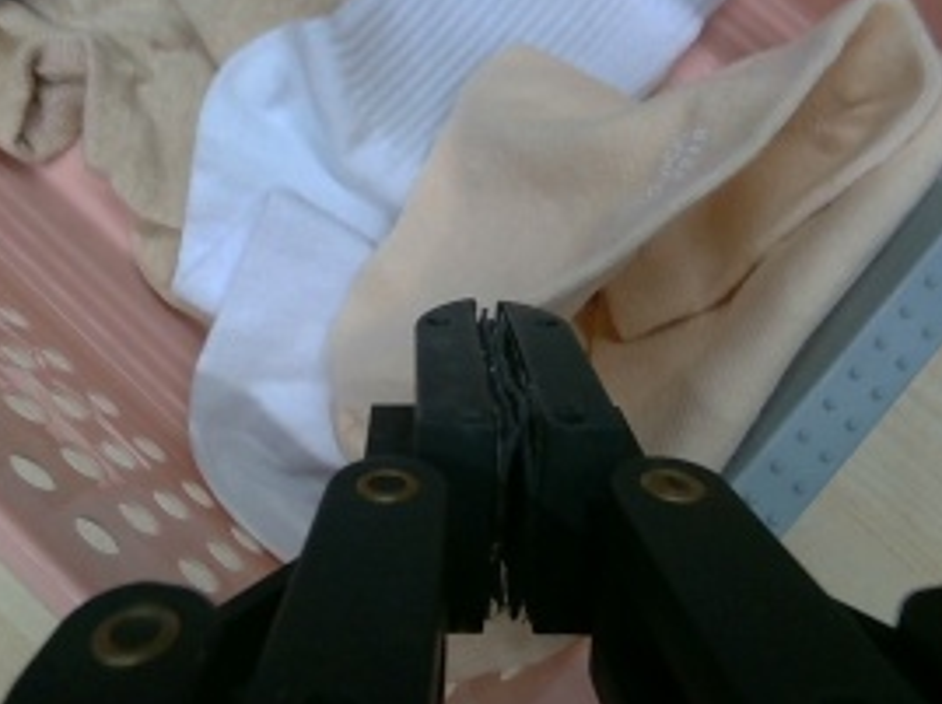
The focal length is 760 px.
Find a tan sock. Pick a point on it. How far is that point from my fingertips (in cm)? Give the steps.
Where the fingertips would meet: at (479, 362), depth ≈ 11.2 cm
Tan sock: at (562, 190), depth ≈ 15.5 cm
Forward = object depth - fingertip depth = 15.5 - 11.2 = 4.3 cm
Right of the fingertips ≈ 2.0 cm
Down from the fingertips ≈ -3.2 cm
Total distance = sqrt(forward^2 + right^2 + down^2) = sqrt(4.3^2 + 2.0^2 + (-3.2)^2) = 5.7 cm
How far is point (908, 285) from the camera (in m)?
0.11
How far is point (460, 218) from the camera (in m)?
0.17
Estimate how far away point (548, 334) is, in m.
0.10
